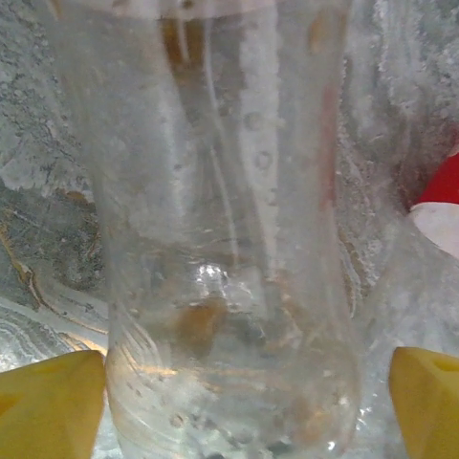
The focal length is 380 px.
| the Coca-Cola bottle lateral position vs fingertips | 9.4 centimetres right |
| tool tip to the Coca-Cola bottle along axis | 6.9 centimetres |
